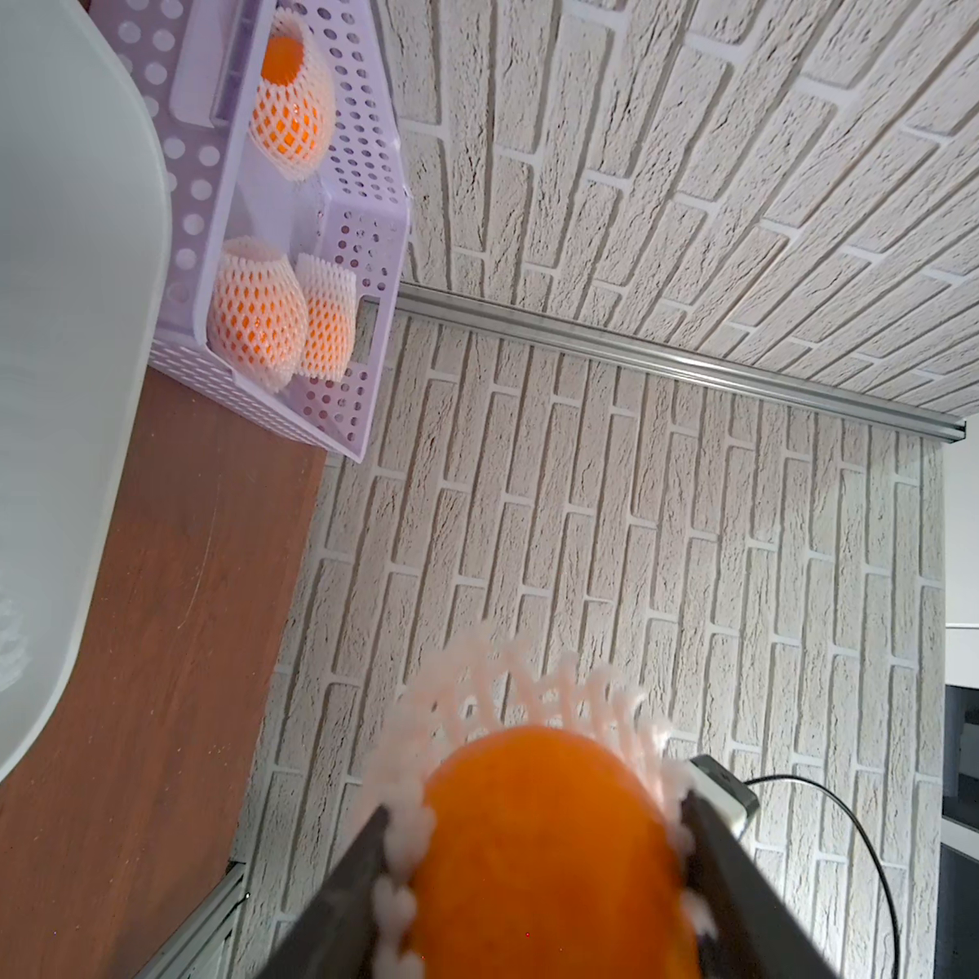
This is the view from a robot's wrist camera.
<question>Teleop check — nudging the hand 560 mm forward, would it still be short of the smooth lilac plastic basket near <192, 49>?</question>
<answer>no</answer>
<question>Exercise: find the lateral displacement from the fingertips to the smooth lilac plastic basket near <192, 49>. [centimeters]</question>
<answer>left 16 cm</answer>
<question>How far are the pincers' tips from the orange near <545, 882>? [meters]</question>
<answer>0.02 m</answer>
